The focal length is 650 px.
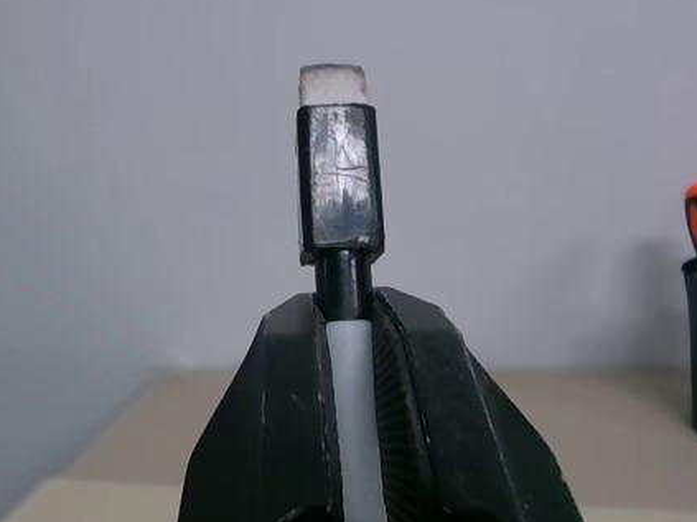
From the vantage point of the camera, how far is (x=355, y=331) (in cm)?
9.8

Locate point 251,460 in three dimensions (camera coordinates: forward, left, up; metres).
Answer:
(0.062, 0.009, -0.019)

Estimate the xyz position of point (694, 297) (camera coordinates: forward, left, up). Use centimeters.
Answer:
(45.9, -23.2, -2.4)

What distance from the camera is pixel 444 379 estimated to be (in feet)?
0.24

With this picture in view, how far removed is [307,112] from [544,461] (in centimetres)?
6.8

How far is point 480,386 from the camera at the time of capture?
0.239ft

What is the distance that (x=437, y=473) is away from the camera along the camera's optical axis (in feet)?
0.20

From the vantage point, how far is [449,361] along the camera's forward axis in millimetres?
75

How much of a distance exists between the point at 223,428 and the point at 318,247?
0.04m

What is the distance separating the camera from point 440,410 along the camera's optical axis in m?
0.07

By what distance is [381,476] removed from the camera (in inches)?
3.39

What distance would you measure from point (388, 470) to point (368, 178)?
0.05m

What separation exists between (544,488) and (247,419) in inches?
1.16

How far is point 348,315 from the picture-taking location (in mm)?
100

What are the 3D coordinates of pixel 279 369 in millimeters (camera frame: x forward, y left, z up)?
(73, 8, -12)

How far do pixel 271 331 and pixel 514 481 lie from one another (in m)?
0.03

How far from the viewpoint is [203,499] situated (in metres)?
0.06
